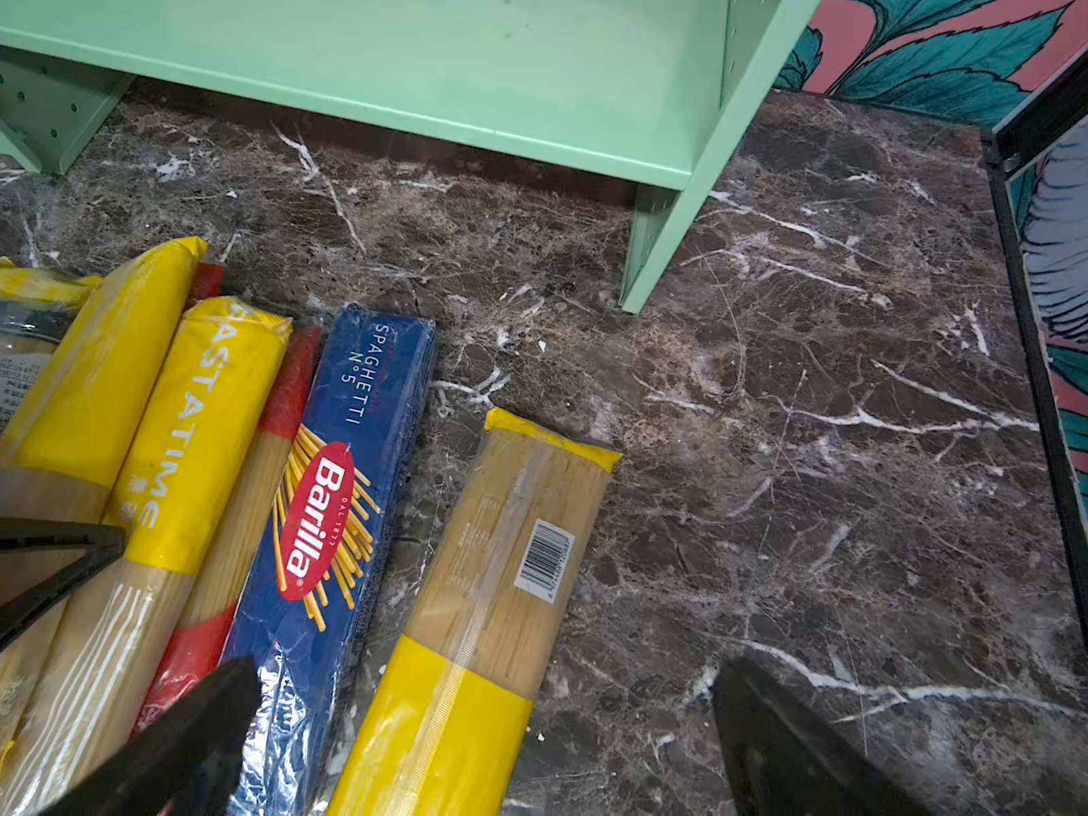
How wide is the oval label at (324, 497), for grasping purposes, in cm? No need to be exact. Number only.
3
Depth to the oval label at (324, 497), please. (in cm) No need to be exact. Number only.
26
Need depth of the spaghetti bag at (437, 746) from the camera. (in cm) No need to be exact. Number only.
23
